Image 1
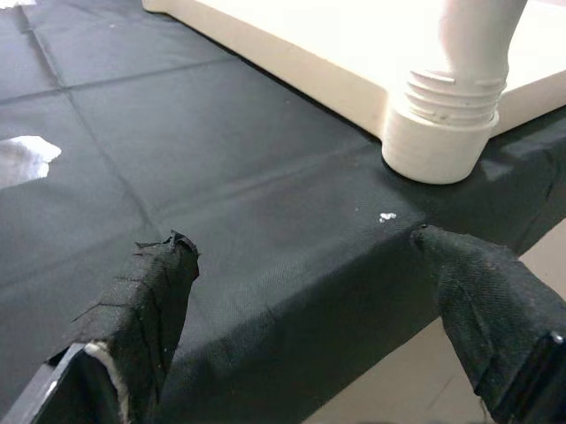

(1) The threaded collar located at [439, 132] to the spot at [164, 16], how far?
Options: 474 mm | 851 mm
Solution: 474 mm
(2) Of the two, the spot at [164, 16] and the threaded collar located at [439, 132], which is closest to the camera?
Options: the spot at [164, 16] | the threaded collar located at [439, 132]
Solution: the threaded collar located at [439, 132]
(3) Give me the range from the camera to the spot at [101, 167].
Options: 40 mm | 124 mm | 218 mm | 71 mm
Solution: 218 mm
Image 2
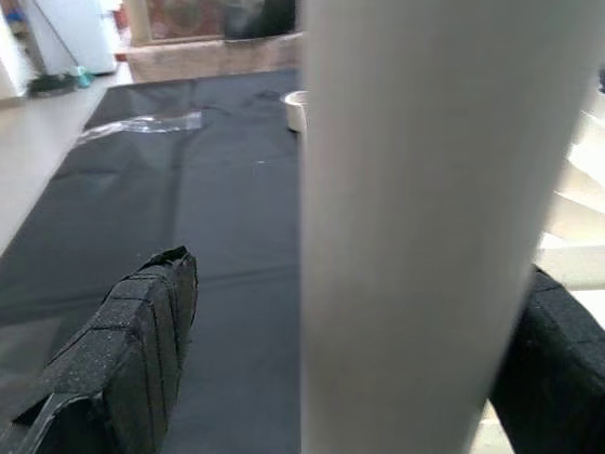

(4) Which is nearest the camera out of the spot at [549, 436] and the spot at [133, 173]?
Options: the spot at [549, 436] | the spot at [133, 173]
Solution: the spot at [549, 436]
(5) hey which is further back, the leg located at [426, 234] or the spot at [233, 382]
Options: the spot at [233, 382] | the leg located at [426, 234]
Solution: the spot at [233, 382]
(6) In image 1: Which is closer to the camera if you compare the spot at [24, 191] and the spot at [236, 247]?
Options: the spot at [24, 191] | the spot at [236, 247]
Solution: the spot at [236, 247]
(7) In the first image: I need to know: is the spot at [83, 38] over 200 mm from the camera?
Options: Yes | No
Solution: Yes
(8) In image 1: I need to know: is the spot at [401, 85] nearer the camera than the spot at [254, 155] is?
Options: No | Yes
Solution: Yes
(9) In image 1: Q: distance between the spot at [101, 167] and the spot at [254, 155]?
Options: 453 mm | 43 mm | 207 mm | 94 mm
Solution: 94 mm
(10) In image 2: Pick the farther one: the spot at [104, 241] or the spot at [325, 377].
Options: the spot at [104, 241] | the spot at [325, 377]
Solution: the spot at [104, 241]
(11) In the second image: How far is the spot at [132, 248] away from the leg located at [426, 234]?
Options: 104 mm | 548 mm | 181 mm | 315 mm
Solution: 315 mm
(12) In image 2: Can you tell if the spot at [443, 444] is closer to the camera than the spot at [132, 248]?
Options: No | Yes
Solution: Yes
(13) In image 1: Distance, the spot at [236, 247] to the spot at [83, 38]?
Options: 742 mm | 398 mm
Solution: 398 mm
